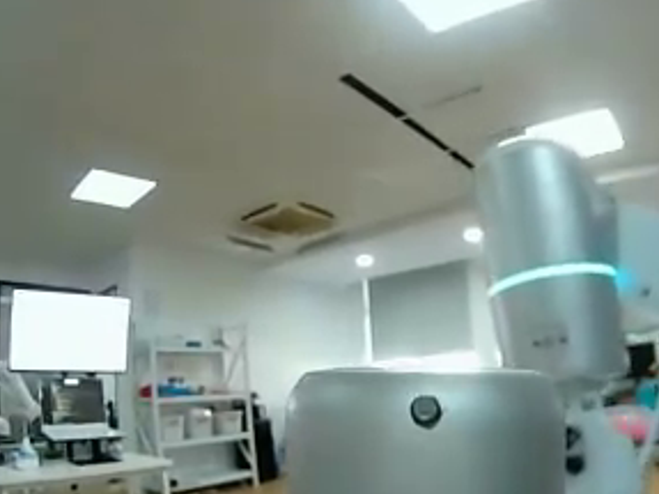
distance from camera to the point at (563, 60): 7.7 ft
the point at (462, 201) → the point at (237, 187) length: 6.6 ft
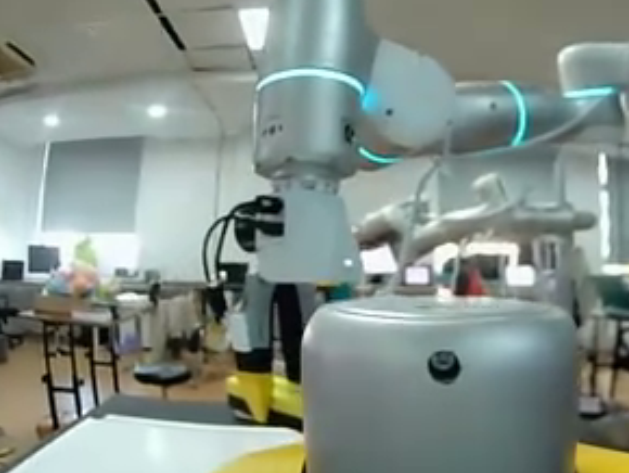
distance from camera to the point at (584, 20): 8.1 ft
the point at (604, 385) → the point at (122, 1) length: 13.9 ft
